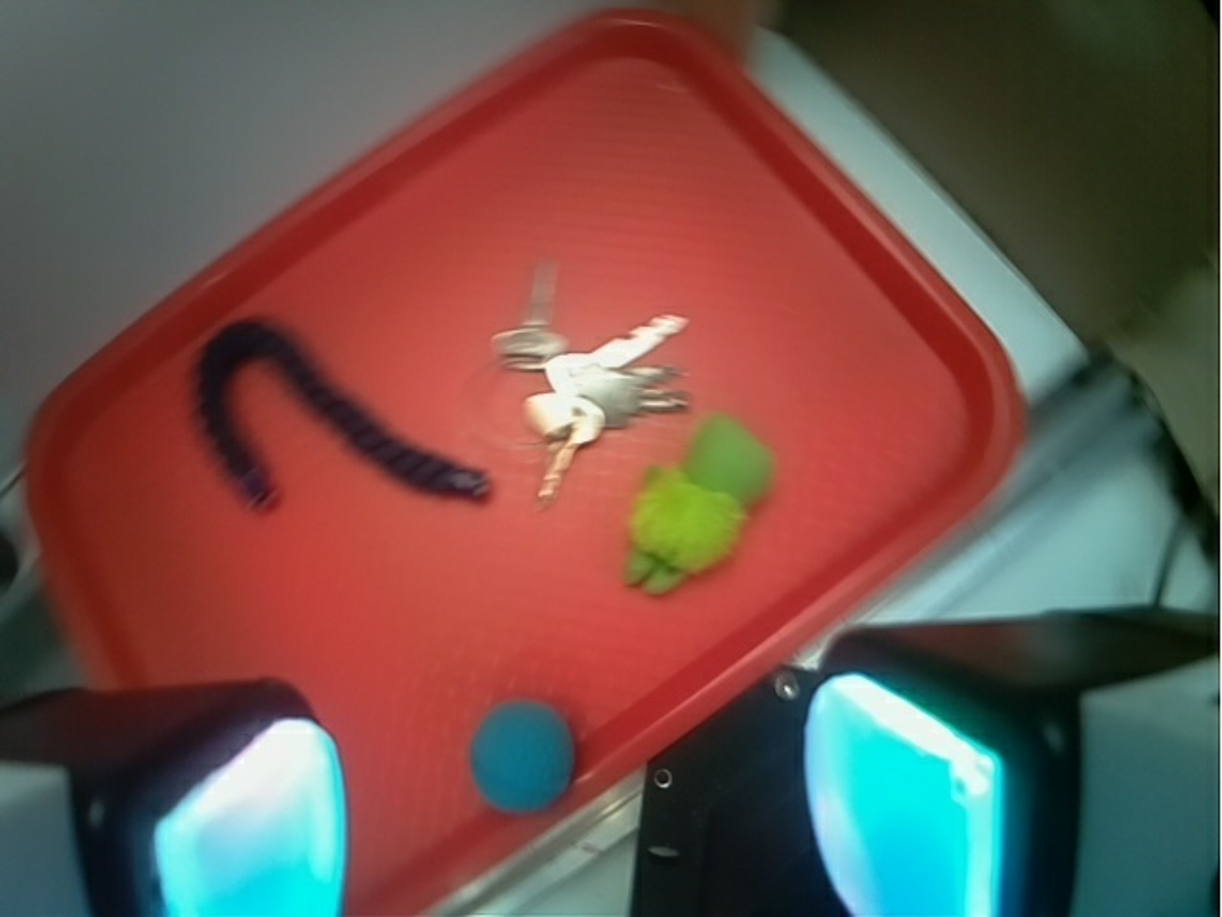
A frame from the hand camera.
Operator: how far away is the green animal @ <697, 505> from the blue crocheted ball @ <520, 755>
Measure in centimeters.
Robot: ~11.8 cm
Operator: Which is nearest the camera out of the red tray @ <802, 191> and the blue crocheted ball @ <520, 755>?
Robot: the blue crocheted ball
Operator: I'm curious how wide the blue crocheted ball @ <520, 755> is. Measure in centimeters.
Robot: ~4.0 cm
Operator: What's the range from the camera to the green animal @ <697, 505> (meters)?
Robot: ~0.253 m
